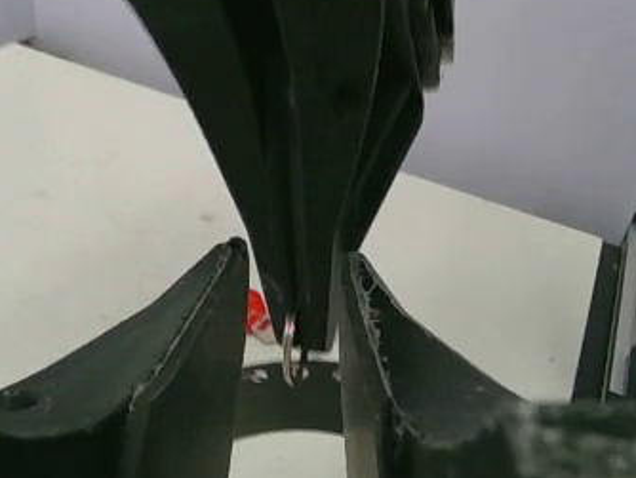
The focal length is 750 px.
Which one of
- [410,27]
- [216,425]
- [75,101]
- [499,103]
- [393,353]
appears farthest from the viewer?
[75,101]

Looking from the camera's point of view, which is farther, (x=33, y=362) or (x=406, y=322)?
(x=33, y=362)

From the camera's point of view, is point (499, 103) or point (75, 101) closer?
point (499, 103)

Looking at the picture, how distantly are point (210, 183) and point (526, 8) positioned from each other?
332mm

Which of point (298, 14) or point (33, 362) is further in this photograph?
point (33, 362)

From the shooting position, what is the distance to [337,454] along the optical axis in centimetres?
46.1

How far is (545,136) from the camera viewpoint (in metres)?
0.727

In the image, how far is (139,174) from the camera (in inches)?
26.94

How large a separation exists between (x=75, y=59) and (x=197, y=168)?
331 mm

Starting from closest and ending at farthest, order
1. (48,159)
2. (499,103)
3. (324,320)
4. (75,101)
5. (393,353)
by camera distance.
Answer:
1. (393,353)
2. (324,320)
3. (48,159)
4. (499,103)
5. (75,101)

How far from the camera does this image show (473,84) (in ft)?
2.402

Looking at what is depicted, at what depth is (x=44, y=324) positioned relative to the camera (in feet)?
1.686

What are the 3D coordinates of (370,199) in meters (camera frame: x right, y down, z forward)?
(0.015, -0.012, 0.217)

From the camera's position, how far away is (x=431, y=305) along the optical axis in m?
0.587

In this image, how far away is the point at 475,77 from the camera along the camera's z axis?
727mm

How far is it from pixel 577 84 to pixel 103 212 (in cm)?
44.4

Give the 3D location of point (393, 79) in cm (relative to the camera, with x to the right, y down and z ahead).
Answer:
(2.0, -4.3, 19.8)

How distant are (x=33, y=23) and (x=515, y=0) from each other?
60.1 cm

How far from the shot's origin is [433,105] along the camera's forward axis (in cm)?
76.0

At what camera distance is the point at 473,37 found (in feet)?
2.321

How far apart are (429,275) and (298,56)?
47.8 centimetres

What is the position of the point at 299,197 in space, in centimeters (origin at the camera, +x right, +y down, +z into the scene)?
(-0.4, -1.0, 18.2)

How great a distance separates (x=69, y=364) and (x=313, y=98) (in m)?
0.092
